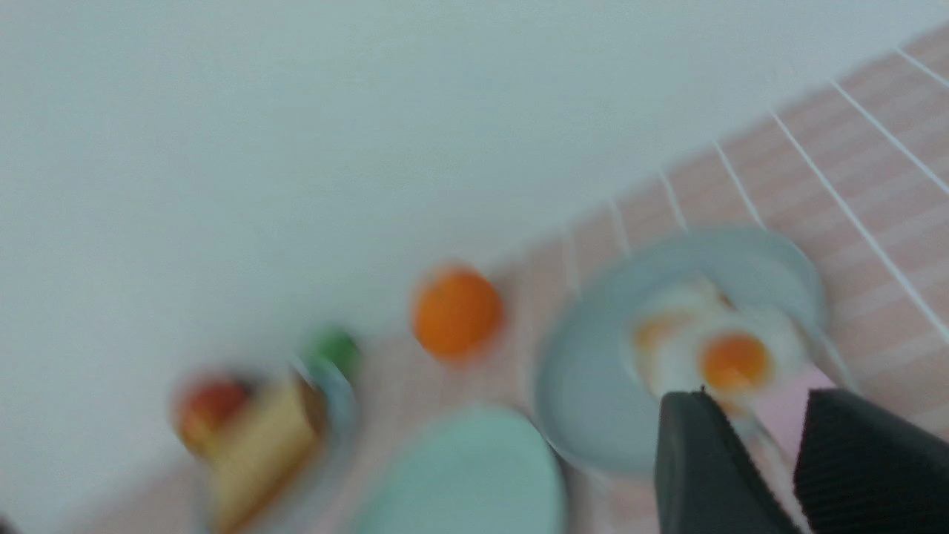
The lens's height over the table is two hundred seventy-four millimetres.
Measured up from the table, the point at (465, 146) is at ninety-three millimetres.
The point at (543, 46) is one hundred thirty-one millimetres above the table.
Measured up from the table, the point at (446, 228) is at thirty-four millimetres.
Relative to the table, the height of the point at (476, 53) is one hundred fifty-four millimetres.
